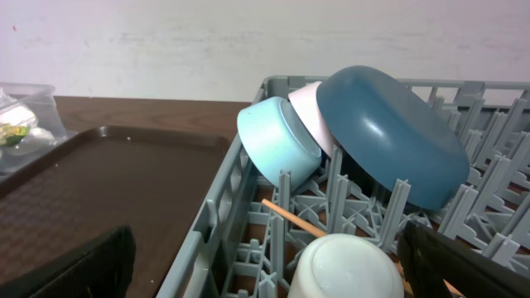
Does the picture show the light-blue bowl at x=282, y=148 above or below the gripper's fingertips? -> above
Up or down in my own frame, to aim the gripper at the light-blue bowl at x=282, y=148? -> down
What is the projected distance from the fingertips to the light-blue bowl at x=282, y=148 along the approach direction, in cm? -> 18.7 centimetres
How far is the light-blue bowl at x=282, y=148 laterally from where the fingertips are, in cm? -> right 2.0 centimetres
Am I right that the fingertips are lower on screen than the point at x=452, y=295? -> no
